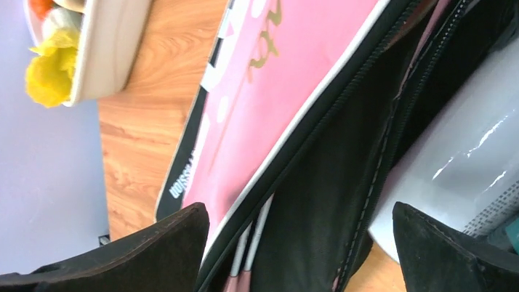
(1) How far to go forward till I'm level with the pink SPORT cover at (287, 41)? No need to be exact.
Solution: Approximately 4 cm.
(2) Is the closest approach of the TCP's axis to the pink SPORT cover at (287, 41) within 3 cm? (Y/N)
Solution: N.
